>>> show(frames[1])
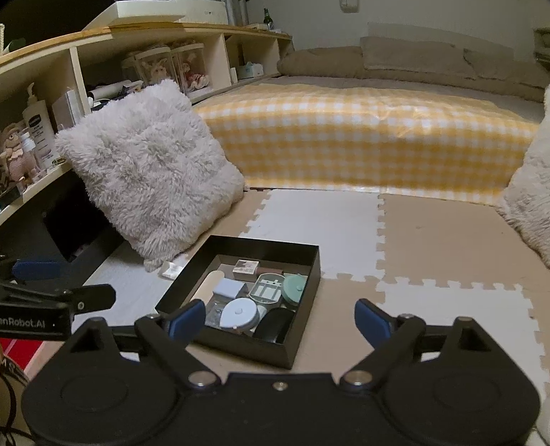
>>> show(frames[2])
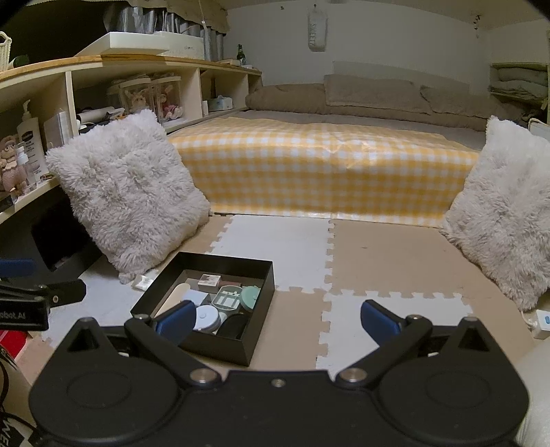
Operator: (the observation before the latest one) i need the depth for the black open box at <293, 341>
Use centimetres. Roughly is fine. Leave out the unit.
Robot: 30
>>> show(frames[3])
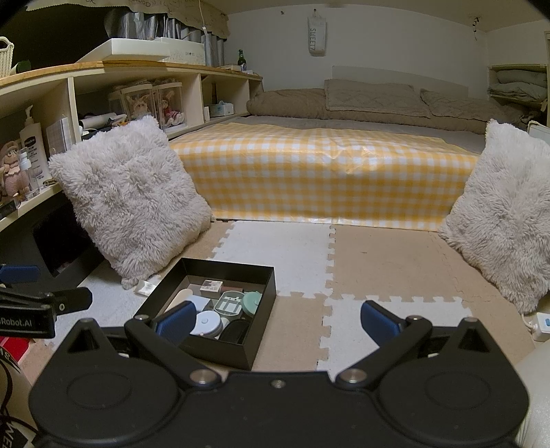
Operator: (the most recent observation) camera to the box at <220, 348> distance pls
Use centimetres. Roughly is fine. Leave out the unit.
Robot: 32
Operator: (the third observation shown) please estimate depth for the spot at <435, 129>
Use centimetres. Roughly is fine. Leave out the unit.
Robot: 133
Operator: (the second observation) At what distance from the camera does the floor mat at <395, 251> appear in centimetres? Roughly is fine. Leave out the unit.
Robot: 56
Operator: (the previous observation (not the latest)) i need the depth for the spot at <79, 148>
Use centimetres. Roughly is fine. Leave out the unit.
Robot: 40
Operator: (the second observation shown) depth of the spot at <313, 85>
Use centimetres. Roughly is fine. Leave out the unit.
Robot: 159
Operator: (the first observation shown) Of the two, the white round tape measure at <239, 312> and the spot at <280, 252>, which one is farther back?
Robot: spot at <280, 252>
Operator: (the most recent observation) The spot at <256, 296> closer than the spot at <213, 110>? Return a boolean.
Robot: true
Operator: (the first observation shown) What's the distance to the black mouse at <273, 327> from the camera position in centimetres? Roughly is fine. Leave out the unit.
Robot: 33
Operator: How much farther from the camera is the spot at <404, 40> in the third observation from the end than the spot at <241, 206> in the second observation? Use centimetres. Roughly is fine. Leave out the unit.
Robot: 55
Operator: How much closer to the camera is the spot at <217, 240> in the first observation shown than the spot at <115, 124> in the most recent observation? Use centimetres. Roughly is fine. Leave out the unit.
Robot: 16
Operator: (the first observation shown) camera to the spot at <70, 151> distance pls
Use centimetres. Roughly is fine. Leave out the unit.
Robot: 38
